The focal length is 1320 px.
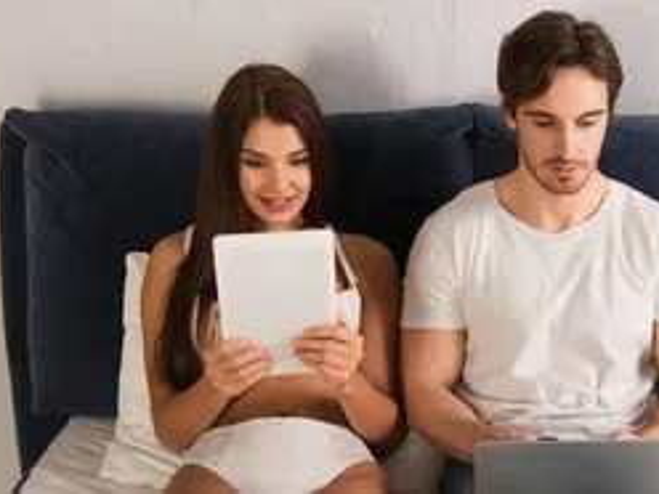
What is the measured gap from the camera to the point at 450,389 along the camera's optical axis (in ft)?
5.43

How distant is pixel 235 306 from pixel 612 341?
0.46 m

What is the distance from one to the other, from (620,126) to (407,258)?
34 cm

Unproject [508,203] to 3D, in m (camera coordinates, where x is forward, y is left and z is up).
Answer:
(1.61, -0.22, 0.05)

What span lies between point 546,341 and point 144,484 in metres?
0.56

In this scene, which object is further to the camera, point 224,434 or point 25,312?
point 25,312

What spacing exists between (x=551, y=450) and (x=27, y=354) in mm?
885

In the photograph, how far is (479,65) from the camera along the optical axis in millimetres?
1864

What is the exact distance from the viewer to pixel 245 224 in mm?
1644

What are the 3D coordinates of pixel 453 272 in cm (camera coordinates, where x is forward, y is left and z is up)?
(160, -15, -3)

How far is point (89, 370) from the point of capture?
1.90 meters

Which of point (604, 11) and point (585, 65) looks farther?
point (604, 11)

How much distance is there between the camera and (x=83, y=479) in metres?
1.79

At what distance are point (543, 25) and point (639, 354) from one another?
1.41ft

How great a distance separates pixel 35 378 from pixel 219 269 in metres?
0.55

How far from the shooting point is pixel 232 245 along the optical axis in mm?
1491

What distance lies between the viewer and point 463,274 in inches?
63.1

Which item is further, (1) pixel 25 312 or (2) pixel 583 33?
(1) pixel 25 312

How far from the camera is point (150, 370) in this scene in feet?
5.56

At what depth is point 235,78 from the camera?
162 centimetres

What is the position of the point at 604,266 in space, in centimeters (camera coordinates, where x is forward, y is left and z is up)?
(157, -33, -2)
